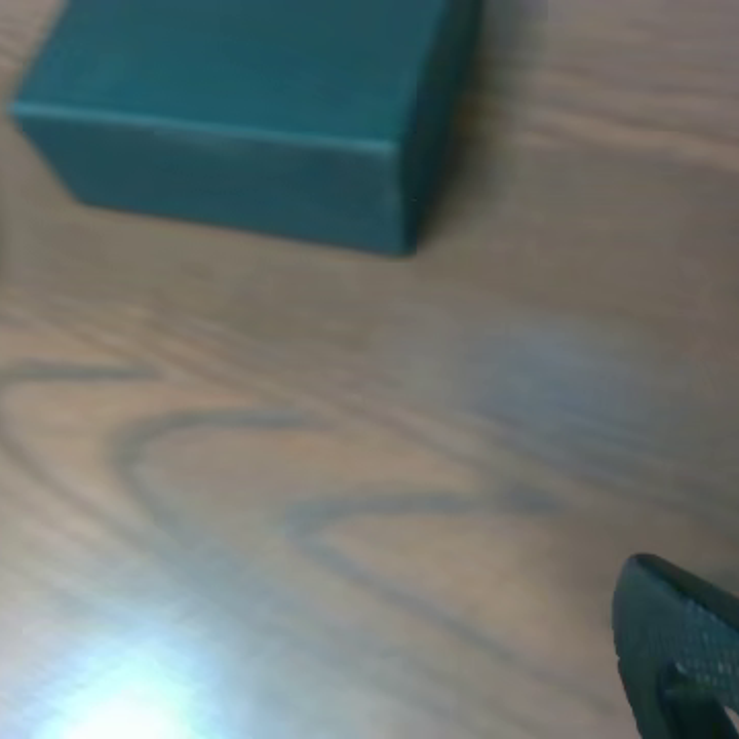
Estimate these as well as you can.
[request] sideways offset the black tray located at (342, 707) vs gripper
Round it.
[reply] The camera can't see the black tray from here.
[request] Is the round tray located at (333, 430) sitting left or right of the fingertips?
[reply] This photo doesn't show any round tray.
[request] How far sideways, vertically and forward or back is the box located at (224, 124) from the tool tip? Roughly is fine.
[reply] Left by 25 millimeters, up by 47 millimeters, forward by 235 millimeters
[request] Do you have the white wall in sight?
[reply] No
